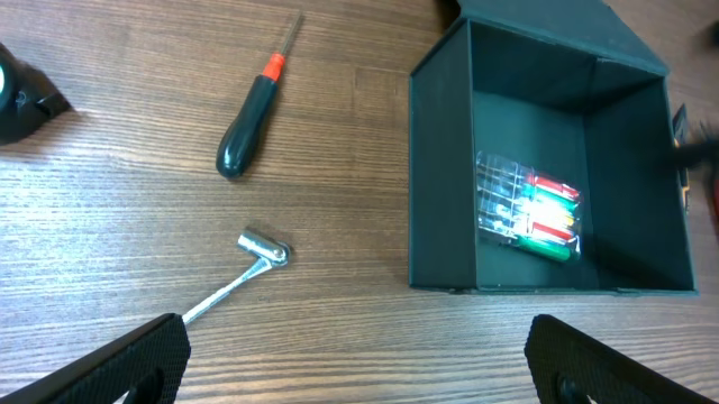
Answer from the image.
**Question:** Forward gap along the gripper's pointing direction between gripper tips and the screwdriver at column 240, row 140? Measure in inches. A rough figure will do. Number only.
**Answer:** 6

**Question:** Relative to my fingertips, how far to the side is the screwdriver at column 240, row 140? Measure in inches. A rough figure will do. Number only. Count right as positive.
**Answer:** -3

